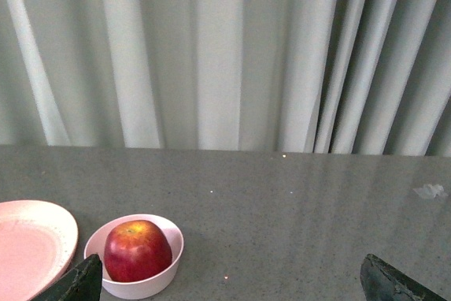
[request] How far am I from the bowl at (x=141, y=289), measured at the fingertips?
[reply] 275 millimeters
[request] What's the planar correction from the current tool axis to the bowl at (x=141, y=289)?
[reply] left 81 millimeters / down 199 millimeters
